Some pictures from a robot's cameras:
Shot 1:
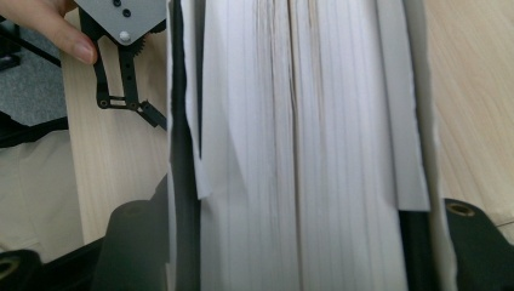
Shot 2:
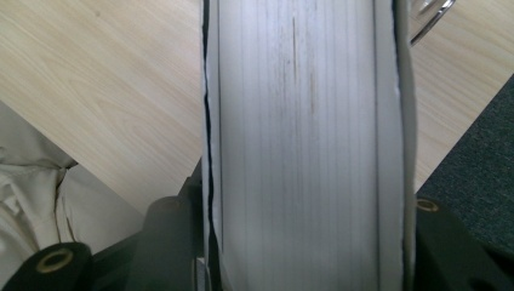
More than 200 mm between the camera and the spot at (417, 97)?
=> yes
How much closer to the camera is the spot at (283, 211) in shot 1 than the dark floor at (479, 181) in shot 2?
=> 887 mm
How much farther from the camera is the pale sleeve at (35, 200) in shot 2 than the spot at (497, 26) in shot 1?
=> 91 mm
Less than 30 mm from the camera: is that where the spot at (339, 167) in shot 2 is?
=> no
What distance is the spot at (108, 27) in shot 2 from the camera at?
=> 296 mm
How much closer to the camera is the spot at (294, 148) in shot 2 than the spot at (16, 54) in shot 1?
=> 926 mm
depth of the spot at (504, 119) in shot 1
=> 258 mm
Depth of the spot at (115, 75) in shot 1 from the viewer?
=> 266 mm
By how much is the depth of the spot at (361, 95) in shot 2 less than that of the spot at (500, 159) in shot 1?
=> 189 mm
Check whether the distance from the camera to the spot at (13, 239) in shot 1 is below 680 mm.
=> yes
